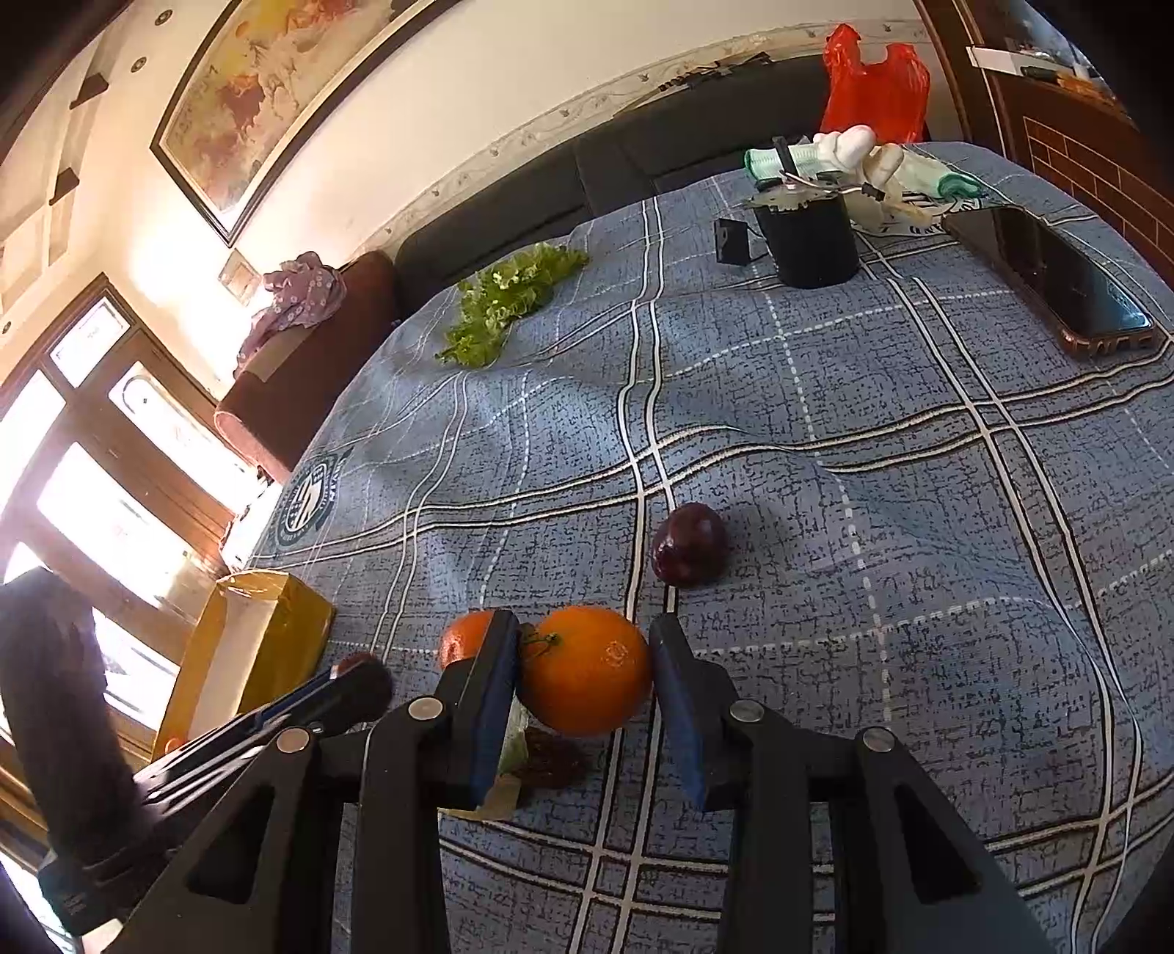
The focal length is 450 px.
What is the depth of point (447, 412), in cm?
33.8
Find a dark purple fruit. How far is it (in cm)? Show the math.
Location: (690, 548)
Edge pixels: (690, 503), (690, 585)
Size in pixels = 585 - 503 = 82 px
Physical size ≈ 2.7 cm
Distance = focal length * physical size / size in pixels = 450 * 2.7 / 82 = 14.8 cm
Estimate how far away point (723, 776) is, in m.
0.062
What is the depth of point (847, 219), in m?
0.179
